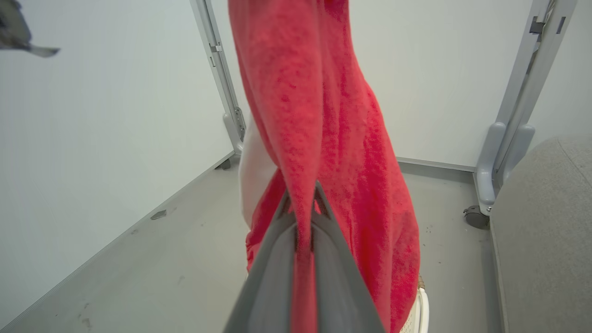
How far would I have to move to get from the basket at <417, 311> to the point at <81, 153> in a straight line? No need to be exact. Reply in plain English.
A straight line from the basket at <417, 311> to the point at <81, 153> would be 32 inches long.
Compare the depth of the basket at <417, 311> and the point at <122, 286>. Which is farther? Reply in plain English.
As for the basket at <417, 311> and the point at <122, 286>, the farther away is the point at <122, 286>.
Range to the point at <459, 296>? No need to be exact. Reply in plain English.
Relative to the camera, the point at <459, 296> sits at a depth of 19 inches.
